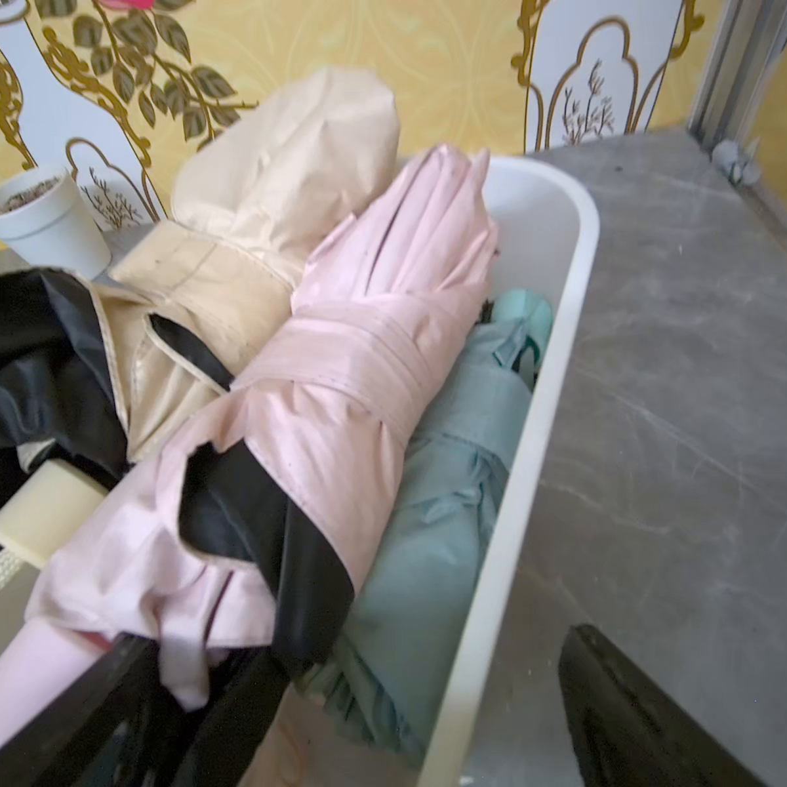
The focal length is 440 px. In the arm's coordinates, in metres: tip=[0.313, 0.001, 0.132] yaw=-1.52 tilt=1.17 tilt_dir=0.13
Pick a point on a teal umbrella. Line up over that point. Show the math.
Teal umbrella: at (458, 437)
Going straight down, the gripper lands at: (357, 647)
Gap right in the image ≈ 0.029 m
Gap up in the image ≈ 0.060 m
Image right, in the arm's axes = (cos(yaw), sin(yaw)) = (cos(-1.52), sin(-1.52)) = (0.051, -0.999)
Image up, in the arm's axes = (-sin(yaw), cos(yaw)) = (0.999, 0.051)
Move = gap right · image right + gap up · image up = 0.029 · (0.051, -0.999) + 0.060 · (0.999, 0.051) = (0.061, -0.026) m
Goal = tip + move = (0.313, 0.001) + (0.061, -0.026) = (0.374, -0.025) m
Distance to move = √(0.061² + (-0.026)²) = 0.066 m
Lined up before the move (within 0.02 m)? 0.066 ≥ 0.02, so no
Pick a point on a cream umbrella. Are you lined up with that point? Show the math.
Cream umbrella: at (281, 204)
Going straight down, the gripper lands at: (357, 647)
Gap right in the image ≈ -0.021 m
Gap up in the image ≈ 0.119 m
Image right, in the arm's axes = (cos(yaw), sin(yaw)) = (cos(-1.52), sin(-1.52)) = (0.051, -0.999)
Image up, in the arm's axes = (-sin(yaw), cos(yaw)) = (0.999, 0.051)
Move = gap right · image right + gap up · image up = -0.021 · (0.051, -0.999) + 0.119 · (0.999, 0.051) = (0.118, 0.027) m
Goal = tip + move = (0.313, 0.001) + (0.118, 0.027) = (0.431, 0.028) m
Distance to move = √(0.118² + 0.027²) = 0.121 m
Lined up (within 0.02 m)? 0.121 ≥ 0.02, so no
